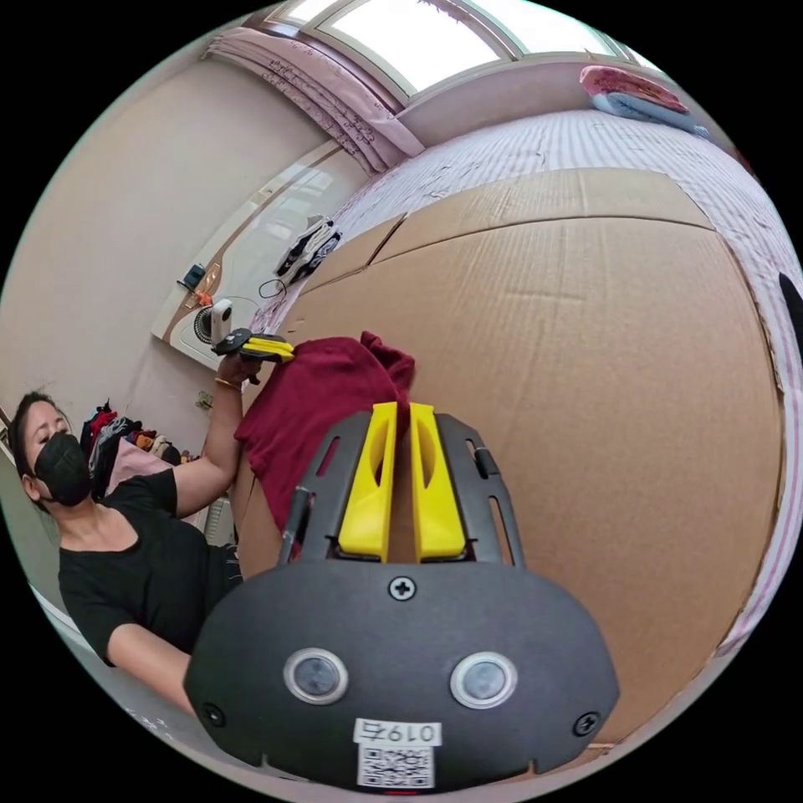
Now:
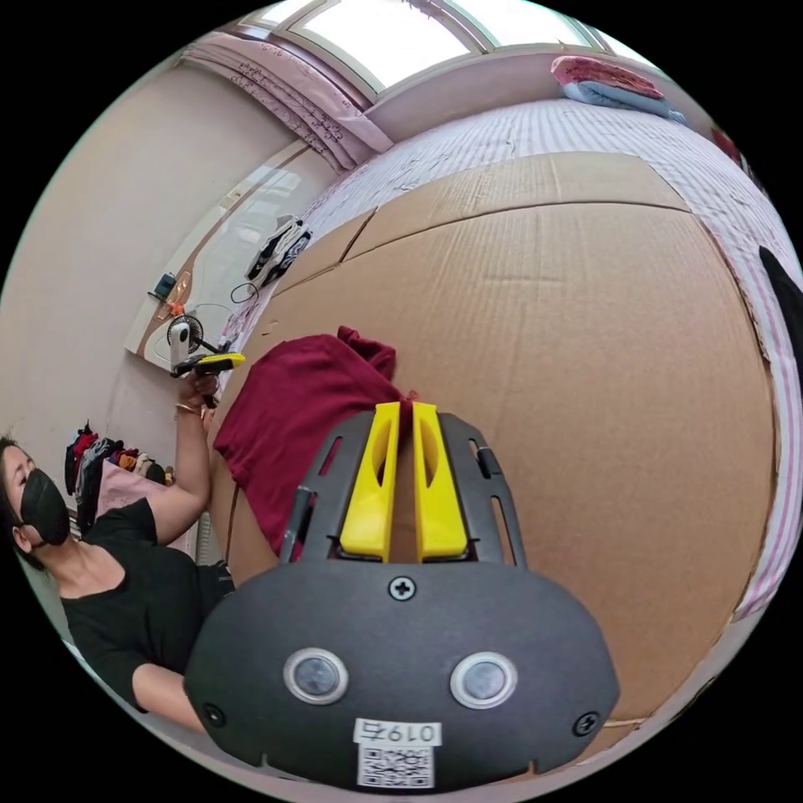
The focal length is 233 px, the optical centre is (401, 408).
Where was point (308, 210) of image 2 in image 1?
[338, 211]
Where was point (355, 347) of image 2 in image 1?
[377, 354]
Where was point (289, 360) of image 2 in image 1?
[313, 360]
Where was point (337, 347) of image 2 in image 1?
[359, 352]
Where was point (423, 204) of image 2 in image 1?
[451, 212]
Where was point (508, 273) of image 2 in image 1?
[530, 288]
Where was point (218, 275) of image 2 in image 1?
[248, 270]
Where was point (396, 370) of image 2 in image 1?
[414, 380]
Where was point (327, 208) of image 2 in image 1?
[358, 210]
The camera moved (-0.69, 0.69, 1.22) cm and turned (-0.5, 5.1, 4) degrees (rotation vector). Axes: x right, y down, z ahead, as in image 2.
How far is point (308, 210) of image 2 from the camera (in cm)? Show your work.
Match in image 1: (338, 211)
Lens distortion: too large to triangulate
Depth: about 189.4 cm
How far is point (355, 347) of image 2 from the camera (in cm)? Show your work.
Match in image 1: (377, 354)
Lens distortion: small
Corrected for the turn = (377, 354) rotated by (0.5, -5.1, -4) degrees = (352, 354)
Disparity in y = 354 - 347 = 7 px, too small to triangulate
Depth: about 39.6 cm
